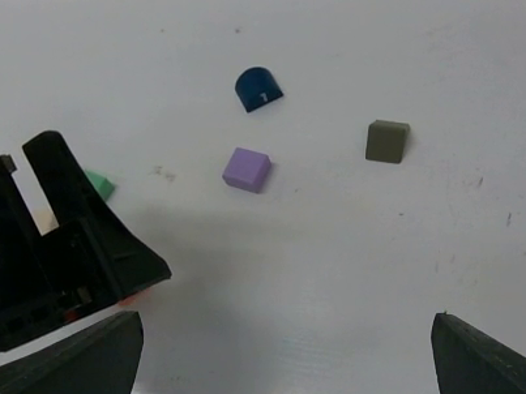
- In the camera's image, would moving the purple cube at (247, 171) straight to the right head it toward the green block at (386, 136)? Format: JSON
- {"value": "yes"}
- A point one quarter of the way from the green block at (386, 136) toward the dark blue block at (256, 88) lies on which side of the green block at (386, 136), left or right? Format: JSON
- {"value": "left"}
- Sweeping a ruler's edge bottom-to-top across the picture, which object does it meet first, the purple cube at (247, 171) or the dark blue block at (256, 88)? Format: JSON
- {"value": "the purple cube"}
- If the items were listed from top to bottom as they appear in the image, would the purple cube at (247, 171) come before the dark blue block at (256, 88)? Format: JSON
- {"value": "no"}
